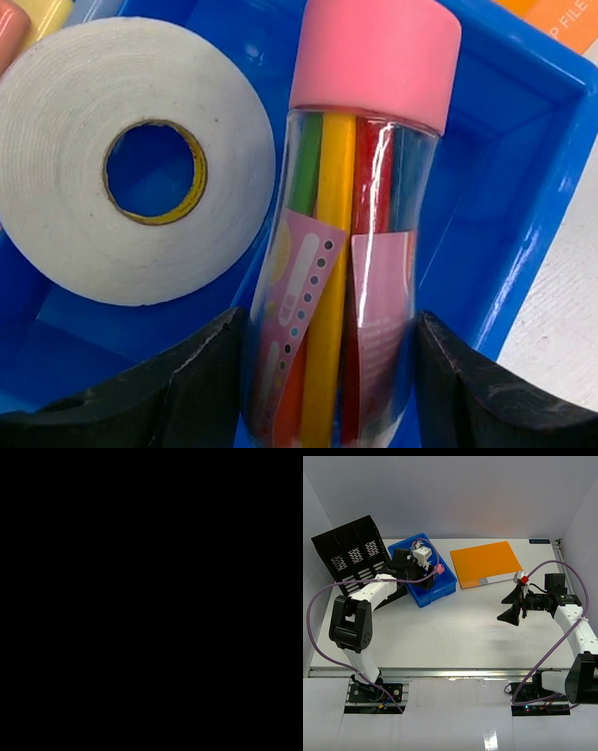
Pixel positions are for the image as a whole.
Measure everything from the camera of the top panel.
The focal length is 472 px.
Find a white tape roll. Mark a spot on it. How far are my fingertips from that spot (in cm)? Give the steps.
Where the fingertips would meet: pixel (330, 321), depth ≈ 14.9 cm
White tape roll: pixel (57, 156), depth ≈ 15.9 cm
Forward = object depth - fingertip depth = 15.9 - 14.9 = 1.0 cm
Right of the fingertips ≈ -9.3 cm
Down from the fingertips ≈ -5.5 cm
Straight-line distance = √(forward² + right² + down²) = √(1.0² + (-9.3)² + (-5.5)²) = 10.9 cm
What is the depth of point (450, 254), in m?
0.22
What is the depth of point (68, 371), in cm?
17.9
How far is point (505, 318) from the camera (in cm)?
16.6
